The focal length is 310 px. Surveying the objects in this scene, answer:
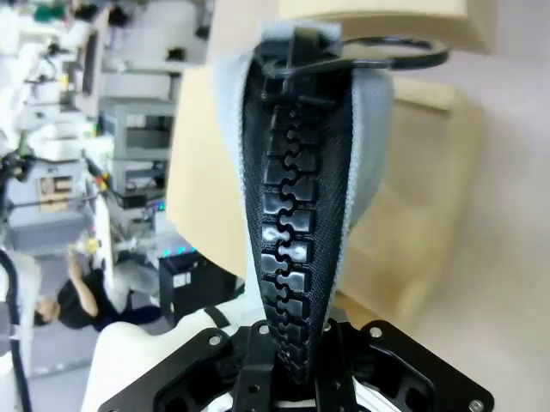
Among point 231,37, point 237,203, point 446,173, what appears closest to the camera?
point 446,173

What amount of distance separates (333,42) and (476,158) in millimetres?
213

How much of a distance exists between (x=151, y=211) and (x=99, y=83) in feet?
2.944

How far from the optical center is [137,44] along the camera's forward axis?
305.3 cm

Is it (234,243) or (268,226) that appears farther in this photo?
(234,243)

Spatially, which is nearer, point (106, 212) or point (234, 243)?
point (234, 243)

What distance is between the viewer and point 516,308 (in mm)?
212

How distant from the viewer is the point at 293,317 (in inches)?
3.26

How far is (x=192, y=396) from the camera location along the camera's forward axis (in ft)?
0.287

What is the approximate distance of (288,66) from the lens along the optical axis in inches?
3.13

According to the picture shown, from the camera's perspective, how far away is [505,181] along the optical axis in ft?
0.699

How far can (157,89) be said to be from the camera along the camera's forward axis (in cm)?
268.0

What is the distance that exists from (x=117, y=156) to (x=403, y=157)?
1.717 metres

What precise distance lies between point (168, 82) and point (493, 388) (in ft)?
10.028

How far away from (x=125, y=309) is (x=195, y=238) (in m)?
2.300

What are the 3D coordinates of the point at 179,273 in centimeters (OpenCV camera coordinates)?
(-58.2, 37.1, 183.0)

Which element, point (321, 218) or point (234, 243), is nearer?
point (321, 218)

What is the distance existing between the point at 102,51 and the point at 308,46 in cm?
172.3

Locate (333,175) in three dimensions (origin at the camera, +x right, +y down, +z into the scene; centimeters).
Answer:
(1.5, -0.9, 7.6)

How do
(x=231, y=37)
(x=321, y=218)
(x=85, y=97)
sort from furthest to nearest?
(x=85, y=97), (x=231, y=37), (x=321, y=218)

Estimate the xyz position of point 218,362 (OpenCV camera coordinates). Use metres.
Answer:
(-0.018, 0.050, 0.094)

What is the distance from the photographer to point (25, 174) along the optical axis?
0.373m

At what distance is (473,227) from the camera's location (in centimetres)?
24.1
